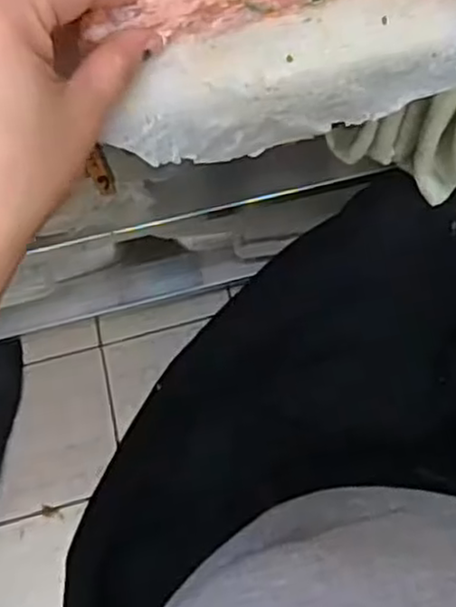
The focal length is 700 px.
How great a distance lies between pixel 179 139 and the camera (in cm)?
29.9

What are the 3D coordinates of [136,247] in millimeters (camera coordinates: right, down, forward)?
(-123, -83, 980)

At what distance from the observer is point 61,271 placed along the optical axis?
42.32 inches

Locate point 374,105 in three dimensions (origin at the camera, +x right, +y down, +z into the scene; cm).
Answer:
(6.7, -9.2, 30.9)

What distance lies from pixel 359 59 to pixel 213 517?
0.303 m

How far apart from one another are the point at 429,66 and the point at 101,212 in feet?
1.291

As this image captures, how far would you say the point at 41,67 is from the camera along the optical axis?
0.758ft

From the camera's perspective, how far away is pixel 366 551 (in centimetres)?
25.2

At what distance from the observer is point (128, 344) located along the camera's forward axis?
1128 mm

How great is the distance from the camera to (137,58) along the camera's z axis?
276 mm

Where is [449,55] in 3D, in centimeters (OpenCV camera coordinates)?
(9.9, -11.1, 29.3)

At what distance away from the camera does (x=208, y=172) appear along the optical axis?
69.0 cm

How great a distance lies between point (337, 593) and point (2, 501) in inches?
36.66

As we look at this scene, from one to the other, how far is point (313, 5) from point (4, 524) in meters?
0.950

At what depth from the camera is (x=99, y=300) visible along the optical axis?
3.352 feet

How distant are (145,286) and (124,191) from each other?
0.389m

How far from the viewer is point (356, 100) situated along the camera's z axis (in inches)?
12.07
